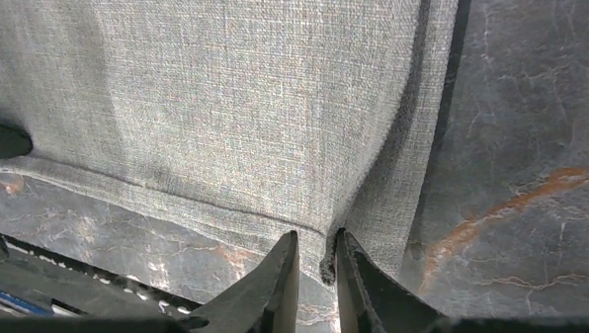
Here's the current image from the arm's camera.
1. In this picture, how far from the camera is pixel (264, 152)?
17.8 centimeters
2. Tell me how far it is between the napkin @ (251, 73) and pixel (176, 49).
3.6 centimeters
3. With pixel (393, 6) as zero, what's the depth of the napkin @ (251, 73)?
3.4 centimeters
4. Is pixel (134, 151) nearer to the camera than pixel (324, 197), or the other way round?
Pixel (324, 197)
5. Give the range difference of pixel (91, 229) relative to pixel (176, 49).
8.7 centimeters
6. depth from camera for pixel (50, 298)
32.9 centimeters
